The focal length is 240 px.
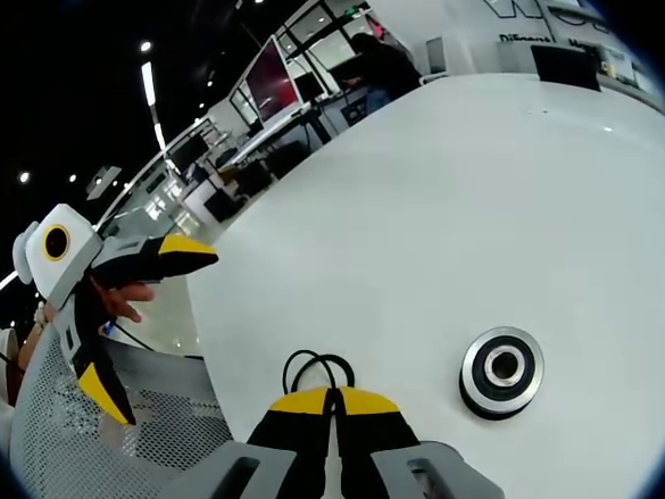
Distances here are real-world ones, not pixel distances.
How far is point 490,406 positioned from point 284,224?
311 mm

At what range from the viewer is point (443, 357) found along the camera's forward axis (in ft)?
0.366

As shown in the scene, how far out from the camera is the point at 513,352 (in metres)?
0.077

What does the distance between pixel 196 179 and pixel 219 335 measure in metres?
3.985

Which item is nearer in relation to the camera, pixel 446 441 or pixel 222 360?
pixel 446 441

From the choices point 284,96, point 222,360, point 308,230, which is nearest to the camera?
point 222,360

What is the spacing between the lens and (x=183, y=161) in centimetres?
286.3

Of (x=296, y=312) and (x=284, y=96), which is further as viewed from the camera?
(x=284, y=96)

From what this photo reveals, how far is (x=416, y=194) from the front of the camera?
0.232 m

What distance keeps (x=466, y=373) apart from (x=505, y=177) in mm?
195

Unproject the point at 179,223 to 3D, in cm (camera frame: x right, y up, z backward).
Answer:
(-317.3, 59.7, -424.5)

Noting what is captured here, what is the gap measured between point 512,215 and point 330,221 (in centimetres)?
19.1

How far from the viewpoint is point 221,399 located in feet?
0.523

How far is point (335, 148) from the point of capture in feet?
1.662

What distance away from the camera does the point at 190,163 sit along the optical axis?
2925 mm

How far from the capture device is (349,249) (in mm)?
220

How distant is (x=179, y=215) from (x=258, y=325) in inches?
212.46

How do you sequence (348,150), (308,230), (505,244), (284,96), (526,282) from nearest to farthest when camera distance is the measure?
1. (526,282)
2. (505,244)
3. (308,230)
4. (348,150)
5. (284,96)

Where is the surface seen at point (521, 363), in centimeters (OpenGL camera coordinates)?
(8.3, -4.8, -7.2)

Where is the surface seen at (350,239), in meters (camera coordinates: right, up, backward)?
(0.017, 0.010, -0.230)

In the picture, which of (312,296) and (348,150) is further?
(348,150)

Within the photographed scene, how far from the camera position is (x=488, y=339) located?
0.090 metres

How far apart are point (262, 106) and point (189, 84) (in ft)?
13.498
